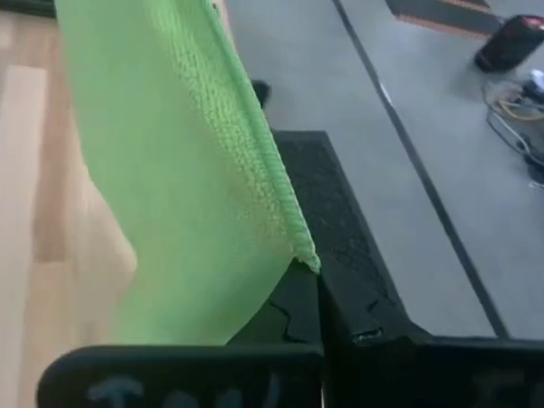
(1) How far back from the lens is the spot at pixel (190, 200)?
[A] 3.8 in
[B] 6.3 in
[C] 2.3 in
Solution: B
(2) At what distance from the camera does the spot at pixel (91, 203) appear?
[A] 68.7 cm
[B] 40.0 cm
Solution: B
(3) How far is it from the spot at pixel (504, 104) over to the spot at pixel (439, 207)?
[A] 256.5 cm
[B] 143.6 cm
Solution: B
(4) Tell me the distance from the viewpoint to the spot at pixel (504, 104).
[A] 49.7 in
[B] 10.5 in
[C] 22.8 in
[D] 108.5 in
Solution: D
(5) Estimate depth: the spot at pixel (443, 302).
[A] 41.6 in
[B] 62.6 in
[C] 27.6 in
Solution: B
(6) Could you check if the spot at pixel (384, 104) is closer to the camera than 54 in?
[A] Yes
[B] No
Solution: B
